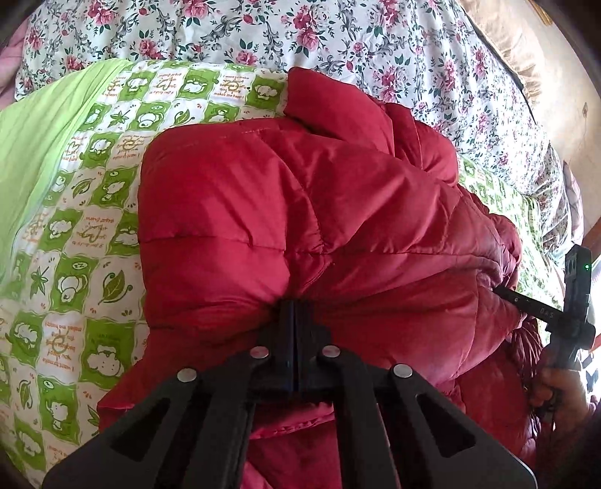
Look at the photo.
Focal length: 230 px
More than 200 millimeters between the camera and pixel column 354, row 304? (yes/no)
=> no
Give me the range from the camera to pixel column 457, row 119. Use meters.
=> Roughly 0.286 meters from the viewpoint.
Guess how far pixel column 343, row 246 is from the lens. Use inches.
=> It's roughly 4.8 inches from the lens.
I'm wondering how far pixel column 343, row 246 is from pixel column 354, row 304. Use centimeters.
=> It's about 3.2 centimeters.
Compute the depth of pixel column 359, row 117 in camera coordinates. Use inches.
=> Looks like 8.2 inches.
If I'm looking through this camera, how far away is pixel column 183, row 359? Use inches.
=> About 3.2 inches.
